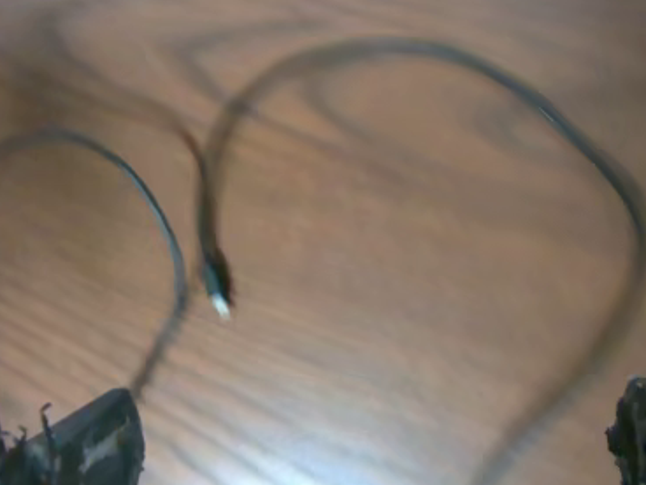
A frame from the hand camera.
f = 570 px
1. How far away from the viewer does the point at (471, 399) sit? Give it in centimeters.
Its depth is about 29.1 cm.
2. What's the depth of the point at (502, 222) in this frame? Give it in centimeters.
Somewhere near 30.0 cm.
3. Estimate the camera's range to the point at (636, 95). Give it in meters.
Looks like 0.289 m.
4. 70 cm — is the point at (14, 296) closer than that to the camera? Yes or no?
yes
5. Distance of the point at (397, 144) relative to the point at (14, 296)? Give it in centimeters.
My estimate is 26.5 cm.
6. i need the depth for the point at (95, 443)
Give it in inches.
Depth: 3.2 in.
